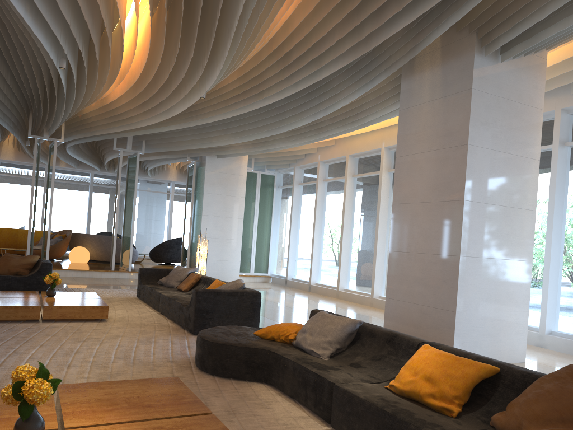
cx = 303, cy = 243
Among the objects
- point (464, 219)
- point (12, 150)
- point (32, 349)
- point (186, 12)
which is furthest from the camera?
point (12, 150)

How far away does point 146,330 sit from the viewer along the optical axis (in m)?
6.36

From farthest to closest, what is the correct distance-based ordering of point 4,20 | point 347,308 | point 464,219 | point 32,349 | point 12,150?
point 12,150
point 347,308
point 4,20
point 464,219
point 32,349

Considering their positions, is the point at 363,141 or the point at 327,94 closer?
the point at 327,94

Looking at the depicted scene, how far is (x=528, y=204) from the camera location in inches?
238

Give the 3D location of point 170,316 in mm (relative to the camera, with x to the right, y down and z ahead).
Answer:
(-1914, 1043, 7155)

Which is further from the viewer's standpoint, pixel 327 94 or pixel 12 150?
pixel 12 150

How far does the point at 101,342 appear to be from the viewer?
215 inches

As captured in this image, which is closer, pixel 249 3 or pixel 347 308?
pixel 249 3

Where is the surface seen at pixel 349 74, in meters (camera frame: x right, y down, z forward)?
(0.67, -2.47, 7.25)

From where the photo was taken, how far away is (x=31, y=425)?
2320 millimetres

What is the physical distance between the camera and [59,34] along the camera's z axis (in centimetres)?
620

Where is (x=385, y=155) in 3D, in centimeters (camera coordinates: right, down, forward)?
(178, -192, 1085)

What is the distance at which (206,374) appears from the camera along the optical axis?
4.49m

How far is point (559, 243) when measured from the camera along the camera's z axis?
24.0ft

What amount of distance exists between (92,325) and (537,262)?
650cm

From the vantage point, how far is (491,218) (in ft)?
18.9

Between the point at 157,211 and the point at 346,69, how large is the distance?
597 inches

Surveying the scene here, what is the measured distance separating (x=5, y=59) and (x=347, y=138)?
7.18 meters

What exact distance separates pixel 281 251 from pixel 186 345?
32.2 ft

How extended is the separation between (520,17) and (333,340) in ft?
11.8

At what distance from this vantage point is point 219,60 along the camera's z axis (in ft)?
22.3

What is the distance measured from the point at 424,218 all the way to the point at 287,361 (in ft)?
9.46
